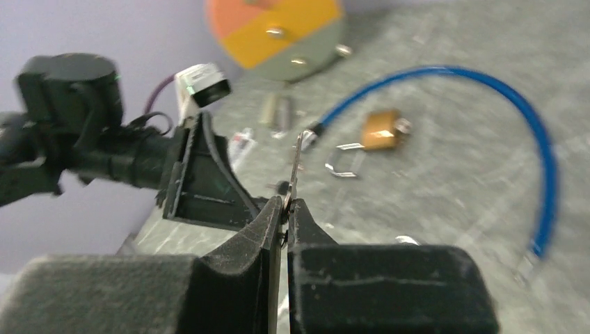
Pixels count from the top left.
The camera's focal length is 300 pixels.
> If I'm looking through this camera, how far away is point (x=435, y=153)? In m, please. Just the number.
0.41
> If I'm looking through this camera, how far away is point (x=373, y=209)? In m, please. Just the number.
0.42
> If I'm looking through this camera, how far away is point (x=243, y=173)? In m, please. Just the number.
0.63
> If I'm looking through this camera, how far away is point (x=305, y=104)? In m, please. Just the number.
0.62
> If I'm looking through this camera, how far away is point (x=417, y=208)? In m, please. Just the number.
0.39
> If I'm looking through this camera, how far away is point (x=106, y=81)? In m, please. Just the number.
0.26
